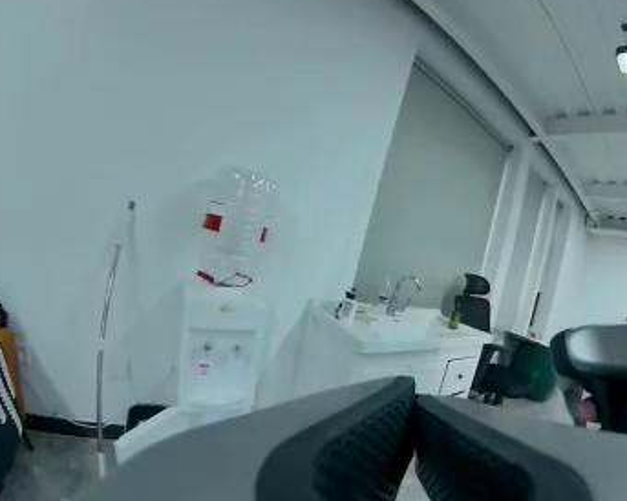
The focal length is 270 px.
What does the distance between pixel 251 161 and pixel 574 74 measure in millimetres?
2454

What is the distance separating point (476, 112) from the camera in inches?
79.23

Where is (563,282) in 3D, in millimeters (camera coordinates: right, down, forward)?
(3748, 488, 3015)

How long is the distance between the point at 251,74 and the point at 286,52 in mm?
213

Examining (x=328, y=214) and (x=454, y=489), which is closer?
(x=454, y=489)

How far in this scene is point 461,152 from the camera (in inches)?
79.10

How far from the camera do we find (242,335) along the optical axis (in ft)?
3.489

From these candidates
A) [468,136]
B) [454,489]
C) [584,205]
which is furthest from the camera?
[584,205]

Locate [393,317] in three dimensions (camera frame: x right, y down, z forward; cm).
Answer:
(46.3, 40.3, 156.7)

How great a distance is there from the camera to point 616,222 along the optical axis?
2832 mm

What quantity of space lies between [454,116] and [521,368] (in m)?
2.468

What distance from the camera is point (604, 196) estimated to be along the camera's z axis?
2407 mm

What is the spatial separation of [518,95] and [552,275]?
2815 mm

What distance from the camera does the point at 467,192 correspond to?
2.102 metres

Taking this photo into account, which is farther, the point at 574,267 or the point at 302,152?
the point at 574,267

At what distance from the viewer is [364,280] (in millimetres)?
1742

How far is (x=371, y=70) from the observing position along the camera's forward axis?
1428mm

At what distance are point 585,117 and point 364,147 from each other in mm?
2311

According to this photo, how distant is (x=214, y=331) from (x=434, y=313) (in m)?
1.459

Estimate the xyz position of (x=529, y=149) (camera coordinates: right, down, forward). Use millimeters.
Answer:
(2158, -1134, 2186)

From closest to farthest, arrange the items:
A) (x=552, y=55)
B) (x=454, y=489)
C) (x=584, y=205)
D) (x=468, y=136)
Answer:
1. (x=454, y=489)
2. (x=552, y=55)
3. (x=468, y=136)
4. (x=584, y=205)

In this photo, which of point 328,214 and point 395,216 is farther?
point 395,216

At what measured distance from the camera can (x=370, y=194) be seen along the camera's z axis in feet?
5.051
